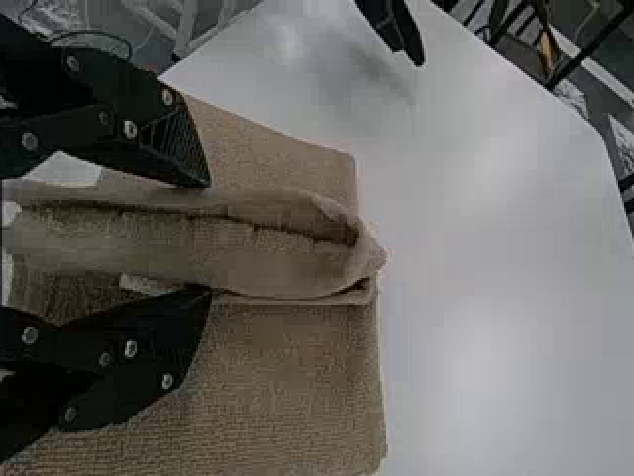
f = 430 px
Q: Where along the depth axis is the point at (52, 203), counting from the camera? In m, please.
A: Somewhere near 0.227 m.
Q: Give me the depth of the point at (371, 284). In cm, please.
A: I'd say 29.1 cm.
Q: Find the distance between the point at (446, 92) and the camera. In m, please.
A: Approximately 0.573 m.
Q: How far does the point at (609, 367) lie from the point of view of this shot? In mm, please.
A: Roughly 394 mm.
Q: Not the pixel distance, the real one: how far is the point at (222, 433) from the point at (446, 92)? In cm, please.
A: About 51.4 cm, straight-line.
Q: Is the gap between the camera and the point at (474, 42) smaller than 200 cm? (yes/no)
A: Yes.
